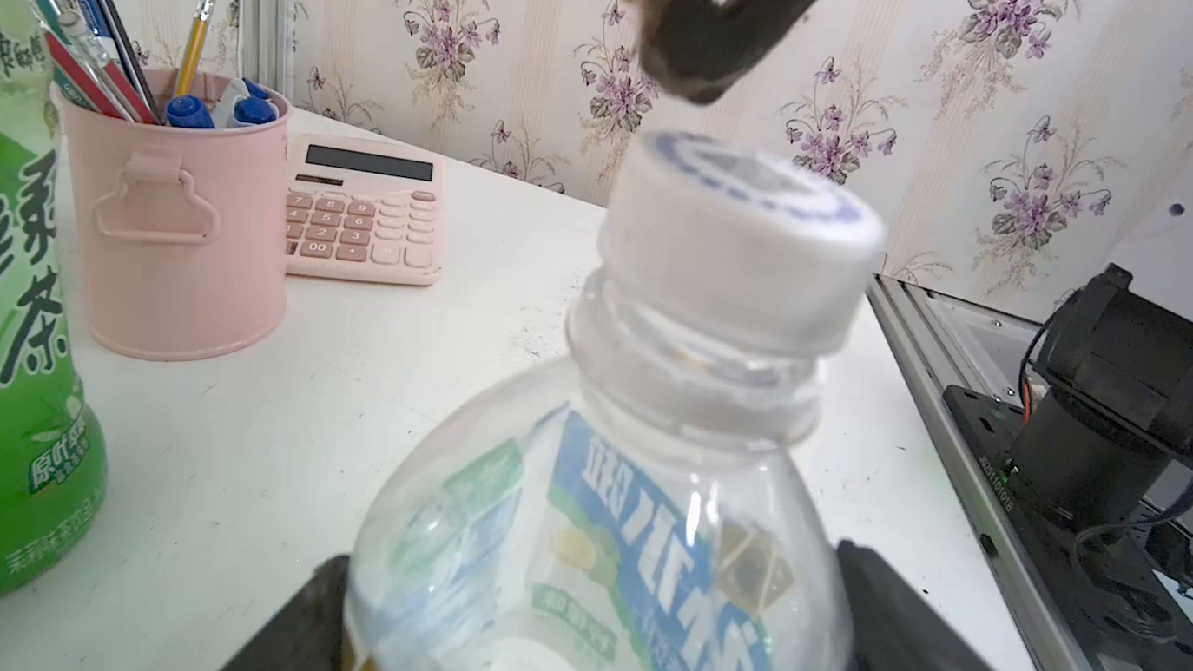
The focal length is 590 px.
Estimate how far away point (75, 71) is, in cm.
23.4
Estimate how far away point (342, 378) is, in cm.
31.0
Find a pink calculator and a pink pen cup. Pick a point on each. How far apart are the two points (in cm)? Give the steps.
Pink calculator: pixel (363, 194), depth ~ 45.6 cm
Pink pen cup: pixel (177, 194), depth ~ 25.9 cm
Gap in the image plane ~ 1.8 cm
Depth gap = 45.6 - 25.9 = 19.7 cm
Distance = sqrt(gap in the image plane**2 + depth gap**2) = sqrt(1.8**2 + 19.7**2) = 19.8 cm
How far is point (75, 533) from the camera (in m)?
0.201
